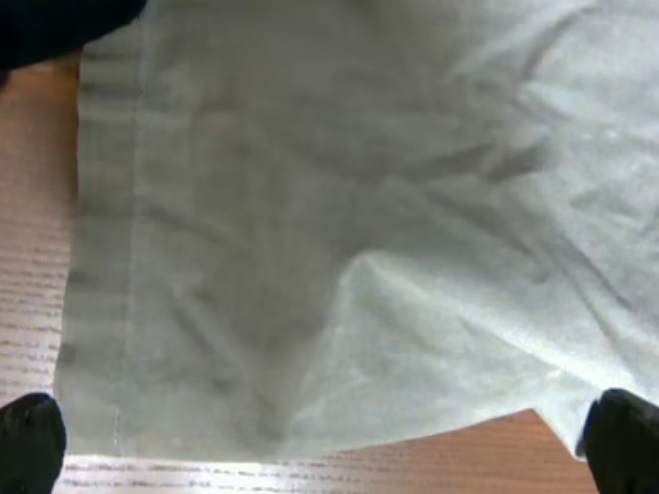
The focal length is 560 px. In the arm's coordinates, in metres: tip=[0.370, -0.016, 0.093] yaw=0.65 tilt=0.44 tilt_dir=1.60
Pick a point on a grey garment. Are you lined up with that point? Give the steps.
Grey garment: at (477, 136)
Going straight down, the gripper lands at: (245, 289)
Error right in the image ≈ 0.087 m
Error up in the image ≈ 0.055 m
Image right, in the arm's axes = (cos(yaw), sin(yaw)) = (cos(0.65), sin(0.65)) = (0.796, 0.605)
Image up, in the arm's axes = (-sin(yaw), cos(yaw)) = (-0.605, 0.796)
Move = error right * image right + error up * image up = 0.087 * (0.796, 0.605) + 0.055 * (-0.605, 0.796) = (0.036, 0.096) m
New position = tip + move = (0.370, -0.016) + (0.036, 0.096) = (0.406, 0.080) m
Length of the move = sqrt(0.036^2 + 0.096^2) = 0.103 m
Lined up (within 0.02 m)? 0.103 >= 0.02, so no
